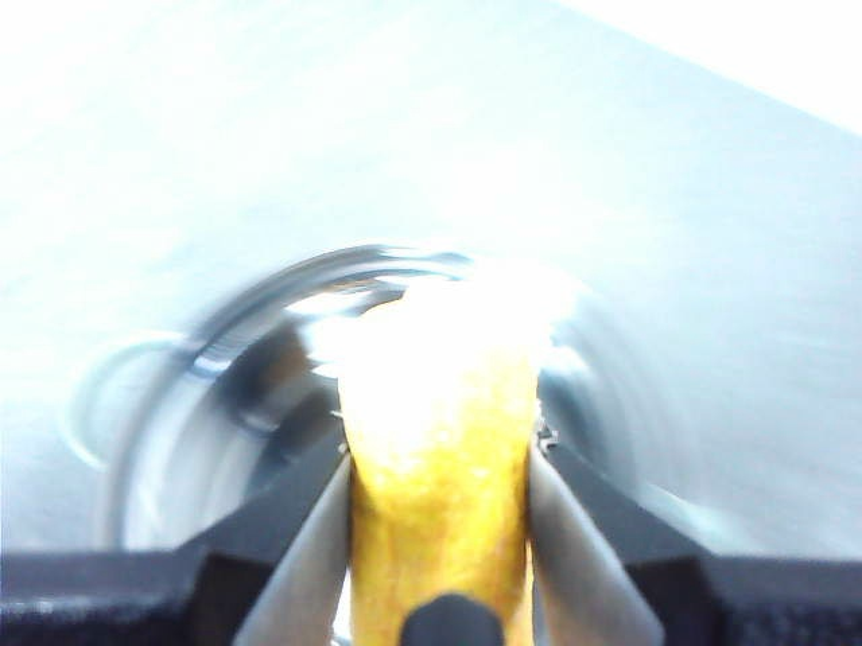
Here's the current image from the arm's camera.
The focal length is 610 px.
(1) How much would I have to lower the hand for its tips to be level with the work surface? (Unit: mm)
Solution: About 252 mm.
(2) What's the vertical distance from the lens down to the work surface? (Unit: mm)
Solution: About 383 mm.
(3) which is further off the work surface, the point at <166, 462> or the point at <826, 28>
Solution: The point at <166, 462>.
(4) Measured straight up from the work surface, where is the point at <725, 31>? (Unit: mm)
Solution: About 26 mm.
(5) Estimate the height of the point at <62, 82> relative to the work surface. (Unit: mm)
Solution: About 0 mm.
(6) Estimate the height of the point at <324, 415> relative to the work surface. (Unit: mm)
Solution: About 80 mm.
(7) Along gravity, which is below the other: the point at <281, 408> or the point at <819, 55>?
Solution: The point at <819, 55>.
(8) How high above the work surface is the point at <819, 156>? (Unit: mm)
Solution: About 0 mm.
